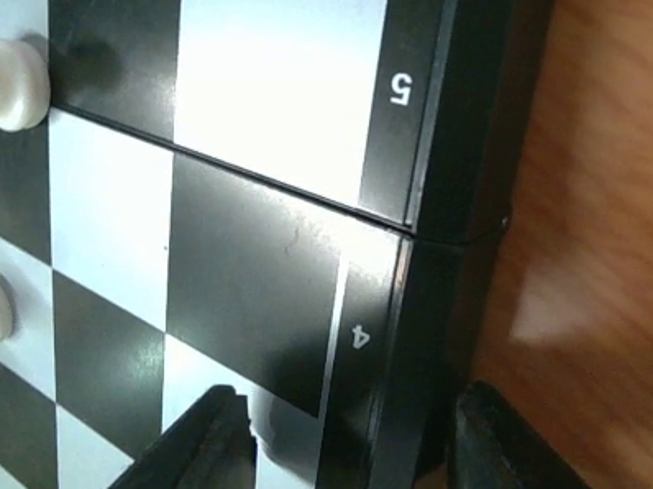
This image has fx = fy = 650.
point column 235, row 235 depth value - 9.3 centimetres.
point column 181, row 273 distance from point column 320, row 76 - 4.1 centimetres.
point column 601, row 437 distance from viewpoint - 8.6 centimetres.
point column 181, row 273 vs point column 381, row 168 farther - Point column 181, row 273.
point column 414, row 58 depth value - 7.0 centimetres.
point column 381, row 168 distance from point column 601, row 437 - 4.7 centimetres.
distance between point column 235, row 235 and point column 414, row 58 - 3.8 centimetres.
